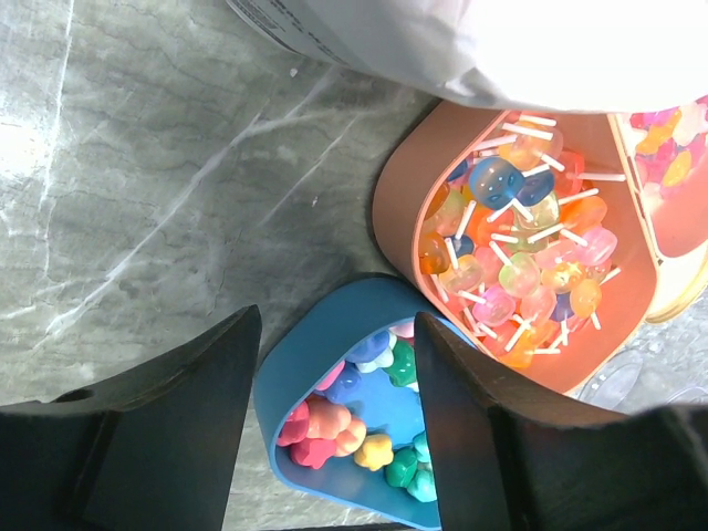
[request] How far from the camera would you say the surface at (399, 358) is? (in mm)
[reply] 207
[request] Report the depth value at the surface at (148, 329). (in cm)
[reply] 17.6
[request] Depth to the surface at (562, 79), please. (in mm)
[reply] 65
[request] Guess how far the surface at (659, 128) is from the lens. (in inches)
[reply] 8.3
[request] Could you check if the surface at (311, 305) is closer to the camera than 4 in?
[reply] No.
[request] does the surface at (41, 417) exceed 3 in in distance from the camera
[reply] No.
